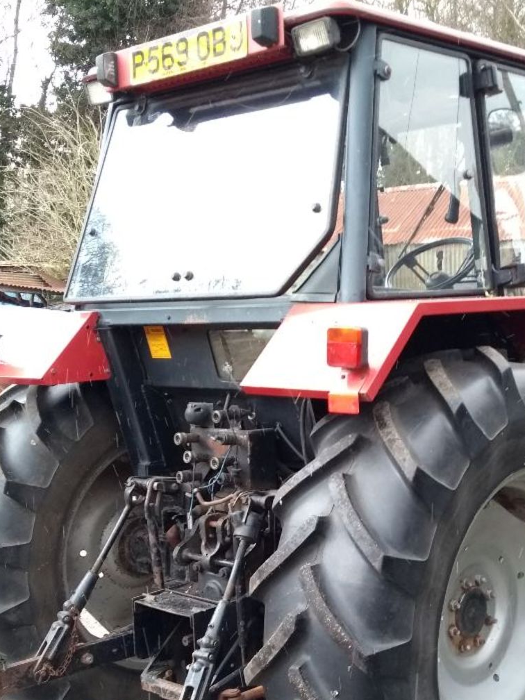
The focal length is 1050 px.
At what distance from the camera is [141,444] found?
344cm

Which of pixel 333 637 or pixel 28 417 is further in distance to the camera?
pixel 28 417

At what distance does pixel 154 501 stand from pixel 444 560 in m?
1.11

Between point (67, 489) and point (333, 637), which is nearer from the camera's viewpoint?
point (333, 637)

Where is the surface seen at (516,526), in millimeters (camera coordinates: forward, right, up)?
(3137, 774, -535)

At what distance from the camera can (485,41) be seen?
3.35m

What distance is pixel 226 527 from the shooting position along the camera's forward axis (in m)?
3.07

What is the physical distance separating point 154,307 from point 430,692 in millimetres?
1474

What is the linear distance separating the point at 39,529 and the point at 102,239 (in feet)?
3.27

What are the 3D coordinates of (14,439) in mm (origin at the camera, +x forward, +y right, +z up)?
(3447, -791, -293)

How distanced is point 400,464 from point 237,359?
2.86ft

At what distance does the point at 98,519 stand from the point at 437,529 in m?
1.52

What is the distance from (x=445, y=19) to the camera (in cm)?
1770

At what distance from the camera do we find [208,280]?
10.5 ft

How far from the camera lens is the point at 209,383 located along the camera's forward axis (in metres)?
3.24

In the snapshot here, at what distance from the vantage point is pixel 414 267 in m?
3.02

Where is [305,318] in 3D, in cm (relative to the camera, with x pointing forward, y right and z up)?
(272, 11, 8)

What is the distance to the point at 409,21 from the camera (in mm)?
3026

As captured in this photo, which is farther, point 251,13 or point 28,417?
point 28,417

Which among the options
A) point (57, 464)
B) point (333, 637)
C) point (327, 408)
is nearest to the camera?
point (333, 637)

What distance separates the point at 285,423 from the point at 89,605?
1023mm

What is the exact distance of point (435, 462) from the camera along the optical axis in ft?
8.03

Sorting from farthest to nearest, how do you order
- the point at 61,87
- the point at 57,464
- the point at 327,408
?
the point at 61,87 → the point at 57,464 → the point at 327,408
